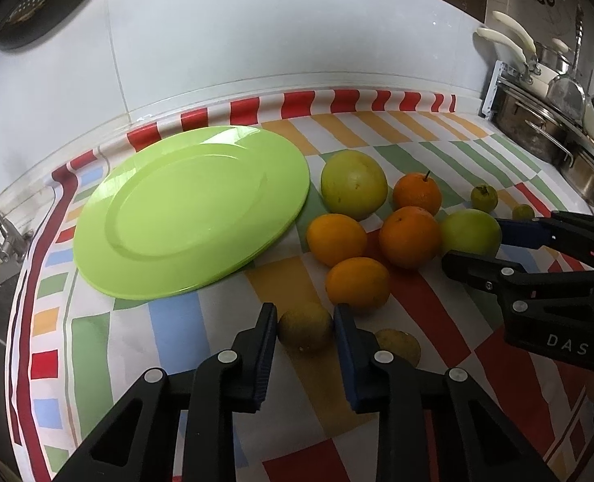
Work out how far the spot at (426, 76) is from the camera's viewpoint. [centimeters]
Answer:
It's 35 centimeters away.
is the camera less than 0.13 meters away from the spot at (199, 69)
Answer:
no
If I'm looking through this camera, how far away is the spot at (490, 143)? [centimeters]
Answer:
It's roughly 31 centimeters from the lens.
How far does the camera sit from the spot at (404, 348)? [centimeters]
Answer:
Roughly 10 centimeters from the viewpoint.
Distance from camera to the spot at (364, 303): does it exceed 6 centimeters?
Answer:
yes
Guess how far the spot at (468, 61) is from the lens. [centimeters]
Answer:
Somewhere near 34 centimeters.
